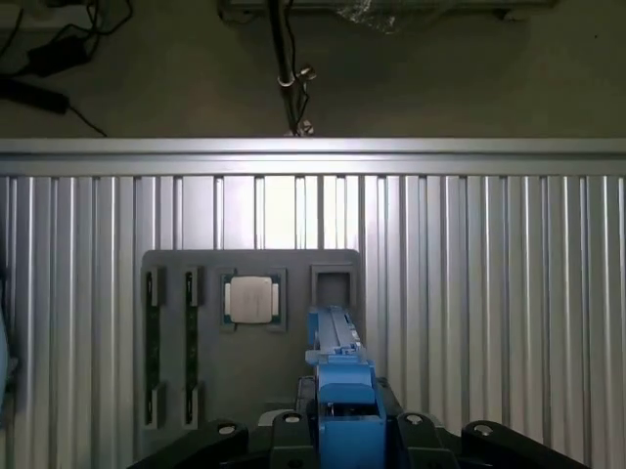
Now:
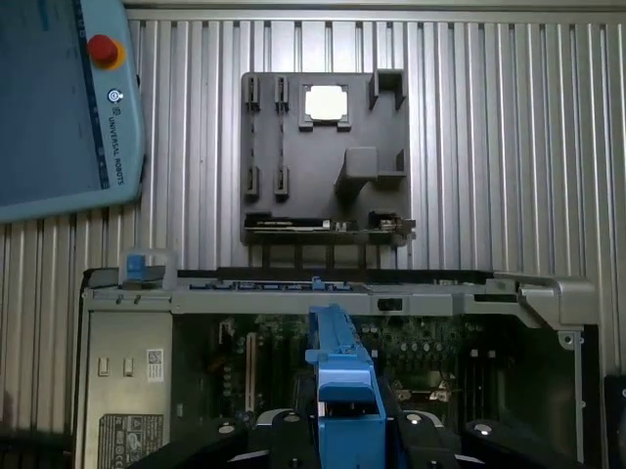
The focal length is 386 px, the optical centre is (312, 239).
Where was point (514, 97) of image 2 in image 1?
[504, 273]
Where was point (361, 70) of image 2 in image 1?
[302, 243]
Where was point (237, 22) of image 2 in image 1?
[138, 178]
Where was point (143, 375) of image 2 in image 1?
out of view
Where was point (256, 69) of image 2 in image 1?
[164, 243]
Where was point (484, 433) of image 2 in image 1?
on the gripper
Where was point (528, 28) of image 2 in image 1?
[525, 181]
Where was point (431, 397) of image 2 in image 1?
out of view
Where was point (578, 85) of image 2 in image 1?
[587, 256]
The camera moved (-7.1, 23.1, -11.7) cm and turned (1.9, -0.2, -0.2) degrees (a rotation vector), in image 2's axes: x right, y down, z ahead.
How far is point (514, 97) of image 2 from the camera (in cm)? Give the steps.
Match in image 1: (504, 273)
Lens distortion: small
With the camera's turn undone = (504, 273) rotated by (-1.9, 0.2, 0.2) degrees = (506, 287)
Parallax in y = 287 − 97 = 190 px
Pixels from centre = 287 − 239 = 48 px
Depth = (focal length × move down − pixels from centre × move ahead) / parallax = (386 × 23.1 − 48 × (-11.7)) / 190 = (8916.6 − (-561.6)) / 190 = 9478.2 / 190 = 49.9 cm
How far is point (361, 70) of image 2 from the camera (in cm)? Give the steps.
Match in image 1: (302, 243)
Lens distortion: small
With the camera's turn undone = (302, 243) rotated by (-1.9, 0.2, 0.2) degrees = (303, 256)
Parallax in y = 256 − 70 = 186 px
Pixels from centre = 256 − 239 = 17 px
Depth = (focal length × move down − pixels from centre × move ahead) / parallax = (386 × 23.1 − 17 × (-11.7)) / 186 = (8916.6 − (-198.9)) / 186 = 9115.5 / 186 = 49.0 cm
